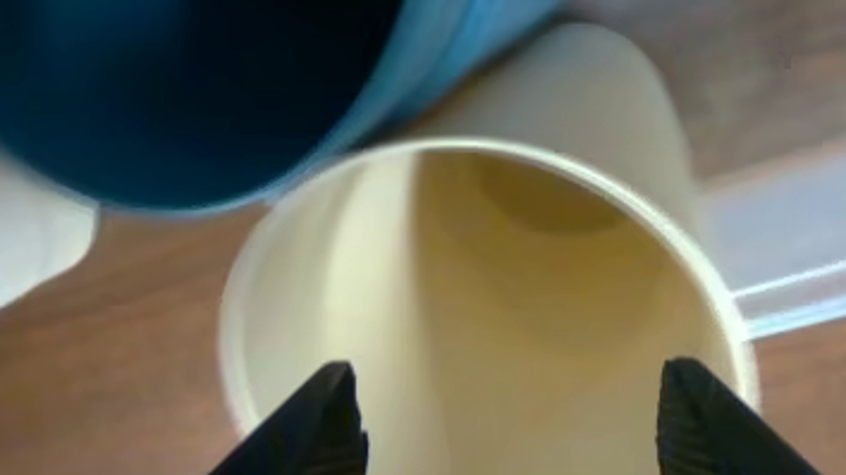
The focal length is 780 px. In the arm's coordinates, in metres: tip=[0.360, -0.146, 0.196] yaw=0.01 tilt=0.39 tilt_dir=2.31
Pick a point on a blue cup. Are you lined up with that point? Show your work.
Blue cup: pixel (163, 13)
Spot straight below the gripper: (660, 129)
Offset right in the image ~ -0.080 m
Offset up in the image ~ 0.045 m
Image right, in the arm's axes = (cos(yaw), sin(yaw)) = (cos(0.01), sin(0.01)) = (1.000, 0.010)
Image up, in the arm's axes = (-sin(yaw), cos(yaw)) = (-0.010, 1.000)
Move = offset right * image right + offset up * image up = -0.080 * (1.000, 0.010) + 0.045 * (-0.010, 1.000) = (-0.080, 0.044) m
Goal = tip + move = (0.360, -0.146) + (-0.080, 0.044) = (0.280, -0.102) m
Distance to move = sqrt((-0.080)**2 + 0.044**2) = 0.091 m
Lined up (within 0.02 m)? 0.091 >= 0.02, so no
